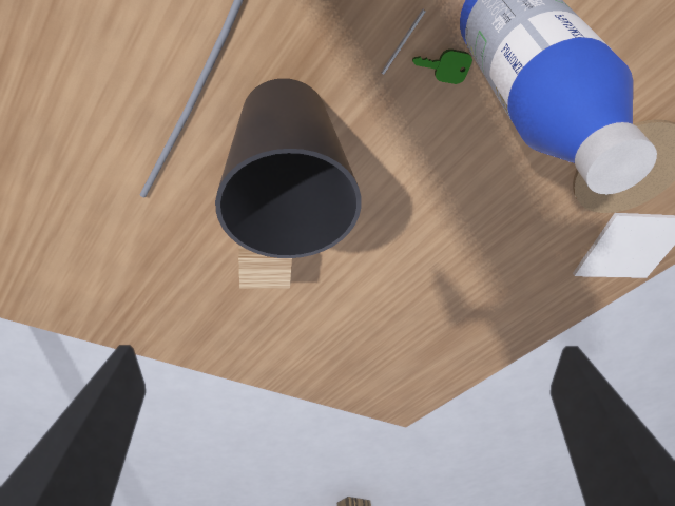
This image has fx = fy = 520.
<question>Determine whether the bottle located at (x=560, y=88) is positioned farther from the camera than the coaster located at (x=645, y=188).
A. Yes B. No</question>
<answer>B. No</answer>
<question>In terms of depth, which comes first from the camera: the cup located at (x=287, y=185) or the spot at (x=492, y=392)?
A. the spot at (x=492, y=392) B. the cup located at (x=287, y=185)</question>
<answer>B. the cup located at (x=287, y=185)</answer>
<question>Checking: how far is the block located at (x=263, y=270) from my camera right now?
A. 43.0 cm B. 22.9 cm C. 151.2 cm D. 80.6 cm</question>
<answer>A. 43.0 cm</answer>
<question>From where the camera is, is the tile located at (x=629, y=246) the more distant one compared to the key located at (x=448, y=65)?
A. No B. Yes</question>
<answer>B. Yes</answer>
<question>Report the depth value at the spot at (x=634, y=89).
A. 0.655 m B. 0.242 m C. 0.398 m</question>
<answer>C. 0.398 m</answer>
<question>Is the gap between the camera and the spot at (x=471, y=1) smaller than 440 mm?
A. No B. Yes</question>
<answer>B. Yes</answer>
